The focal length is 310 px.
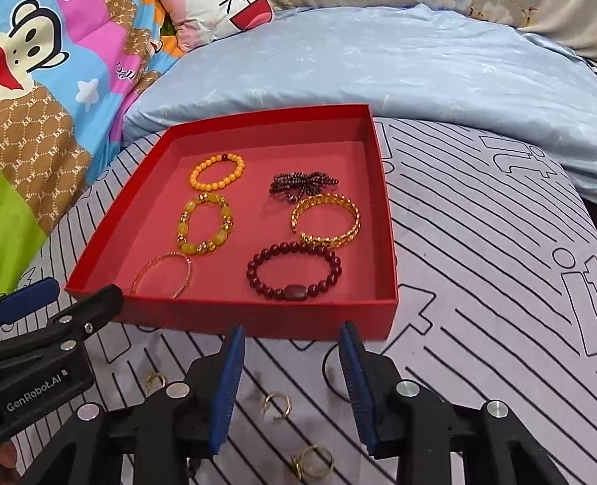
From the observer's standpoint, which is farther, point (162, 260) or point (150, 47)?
point (150, 47)

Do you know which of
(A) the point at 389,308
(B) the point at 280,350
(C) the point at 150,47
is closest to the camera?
(A) the point at 389,308

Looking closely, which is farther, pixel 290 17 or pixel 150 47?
pixel 290 17

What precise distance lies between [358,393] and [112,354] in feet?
0.706

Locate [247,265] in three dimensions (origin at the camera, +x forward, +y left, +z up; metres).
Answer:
(0.244, 0.041, -0.018)

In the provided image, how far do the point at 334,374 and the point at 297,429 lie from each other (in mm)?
42

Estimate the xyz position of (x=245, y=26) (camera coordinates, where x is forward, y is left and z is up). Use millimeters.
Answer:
(789, 162, 690)

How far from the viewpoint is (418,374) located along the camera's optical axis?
6.64 inches

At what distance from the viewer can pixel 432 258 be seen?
22.4cm

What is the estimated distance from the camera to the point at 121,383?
0.621 feet

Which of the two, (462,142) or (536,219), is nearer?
(536,219)

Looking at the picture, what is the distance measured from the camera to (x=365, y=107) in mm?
305

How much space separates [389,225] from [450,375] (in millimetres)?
104

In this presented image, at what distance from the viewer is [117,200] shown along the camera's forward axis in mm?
258

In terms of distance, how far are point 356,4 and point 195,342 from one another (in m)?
1.172

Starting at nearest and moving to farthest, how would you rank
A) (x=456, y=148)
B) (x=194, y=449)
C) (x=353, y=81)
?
(x=194, y=449) < (x=456, y=148) < (x=353, y=81)

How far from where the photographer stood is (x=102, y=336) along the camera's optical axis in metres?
0.218

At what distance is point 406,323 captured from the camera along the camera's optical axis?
193 millimetres

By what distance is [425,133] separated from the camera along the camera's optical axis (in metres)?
0.340

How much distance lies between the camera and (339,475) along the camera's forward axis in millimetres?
137

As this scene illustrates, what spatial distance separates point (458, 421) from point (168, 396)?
0.078 meters

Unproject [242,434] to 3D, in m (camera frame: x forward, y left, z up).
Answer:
(0.161, 0.034, -0.118)

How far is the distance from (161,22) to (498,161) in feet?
2.973
